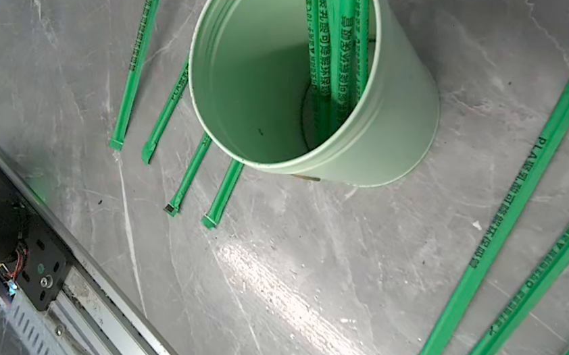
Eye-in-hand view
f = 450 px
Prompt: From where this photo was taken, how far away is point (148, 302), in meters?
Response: 0.432 meters.

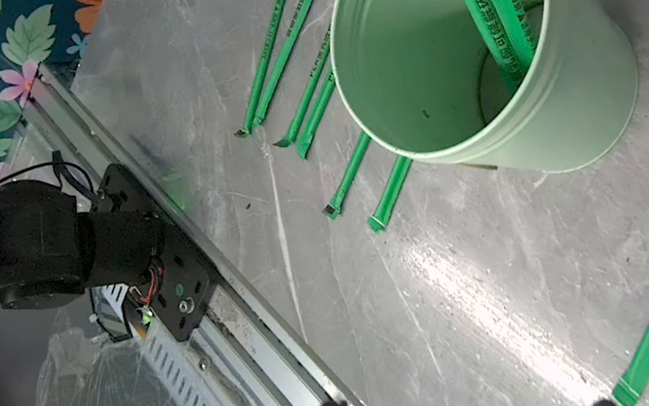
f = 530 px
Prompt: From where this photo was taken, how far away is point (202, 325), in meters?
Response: 0.537 meters.

